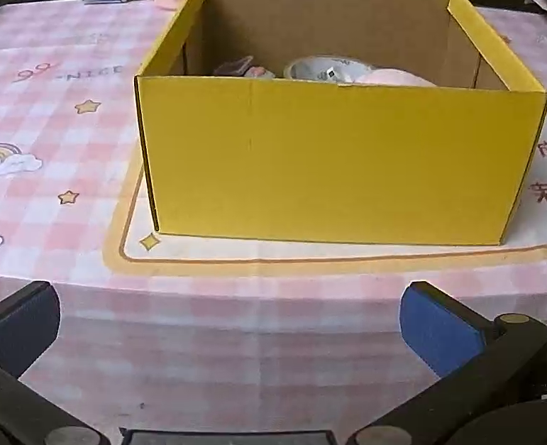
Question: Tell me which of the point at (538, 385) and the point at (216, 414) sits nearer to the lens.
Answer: point at (538, 385)

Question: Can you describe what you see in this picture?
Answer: An open yellow box with a few items inside sits on a pink and white checkered cloth, with parts of my gripper visible at the lower left and right.

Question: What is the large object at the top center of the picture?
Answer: It is an open yellow box.

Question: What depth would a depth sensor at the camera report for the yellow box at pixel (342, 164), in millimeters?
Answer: 307

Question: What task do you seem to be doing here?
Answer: I seem to be reaching toward an open box, perhaps to put something in or take something out, but the photo alone doesn't make it certain.

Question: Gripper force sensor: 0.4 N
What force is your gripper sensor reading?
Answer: My gripper force sensor reads 0.4 N.

